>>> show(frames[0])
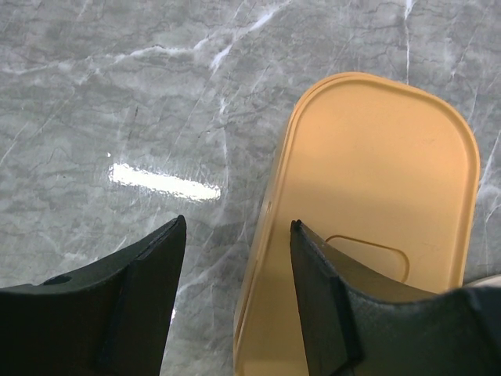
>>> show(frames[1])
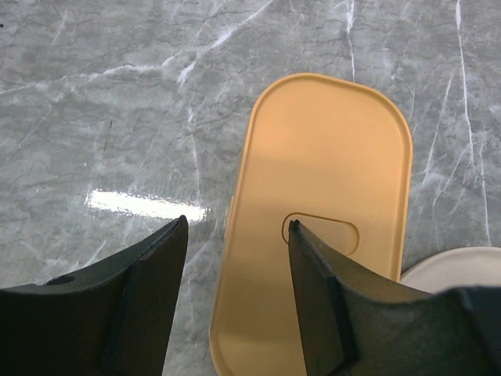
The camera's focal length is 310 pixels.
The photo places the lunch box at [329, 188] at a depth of eighteen centimetres.
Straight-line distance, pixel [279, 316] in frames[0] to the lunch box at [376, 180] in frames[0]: eight centimetres.
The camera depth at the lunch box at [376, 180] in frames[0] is sixteen centimetres.
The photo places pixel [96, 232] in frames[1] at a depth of twenty-one centimetres.
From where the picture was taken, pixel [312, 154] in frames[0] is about sixteen centimetres away.
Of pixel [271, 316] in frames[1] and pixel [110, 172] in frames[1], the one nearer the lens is pixel [271, 316] in frames[1].
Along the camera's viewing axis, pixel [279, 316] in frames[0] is fifteen centimetres out.
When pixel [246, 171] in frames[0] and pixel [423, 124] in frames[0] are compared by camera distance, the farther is pixel [246, 171] in frames[0].
